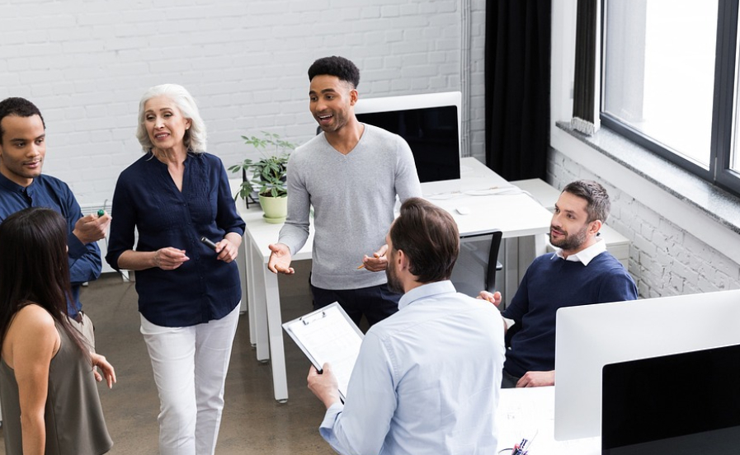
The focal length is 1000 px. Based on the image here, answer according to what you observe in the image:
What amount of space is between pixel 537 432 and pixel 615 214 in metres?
2.45

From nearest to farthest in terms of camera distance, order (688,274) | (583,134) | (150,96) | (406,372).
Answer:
(406,372), (150,96), (688,274), (583,134)

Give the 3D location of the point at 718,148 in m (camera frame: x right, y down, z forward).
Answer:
(1.50, -0.34, 4.29)

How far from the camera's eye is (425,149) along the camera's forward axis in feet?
15.6

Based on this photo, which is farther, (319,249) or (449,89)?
(449,89)

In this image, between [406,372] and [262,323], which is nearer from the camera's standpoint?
[406,372]

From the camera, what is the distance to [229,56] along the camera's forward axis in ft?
18.9

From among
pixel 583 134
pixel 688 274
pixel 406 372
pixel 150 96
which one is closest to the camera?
pixel 406 372

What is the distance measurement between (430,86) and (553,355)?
10.0 ft

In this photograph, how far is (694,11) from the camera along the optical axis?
14.7 ft

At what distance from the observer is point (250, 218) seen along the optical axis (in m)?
4.68

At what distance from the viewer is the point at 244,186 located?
184 inches

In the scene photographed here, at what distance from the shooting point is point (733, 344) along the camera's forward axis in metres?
2.30

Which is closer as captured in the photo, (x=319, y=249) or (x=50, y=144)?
(x=319, y=249)

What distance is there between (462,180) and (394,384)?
297 centimetres

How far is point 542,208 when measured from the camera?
183 inches

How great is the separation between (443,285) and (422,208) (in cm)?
18

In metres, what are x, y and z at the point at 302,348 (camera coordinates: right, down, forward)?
(-0.19, 0.33, 2.78)

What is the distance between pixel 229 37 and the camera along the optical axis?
5737 mm

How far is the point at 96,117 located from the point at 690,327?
4041mm

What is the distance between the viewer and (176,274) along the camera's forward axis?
3.19 m

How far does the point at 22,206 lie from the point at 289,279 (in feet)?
9.40

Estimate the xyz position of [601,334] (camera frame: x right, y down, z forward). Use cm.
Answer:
(58, 27, 253)
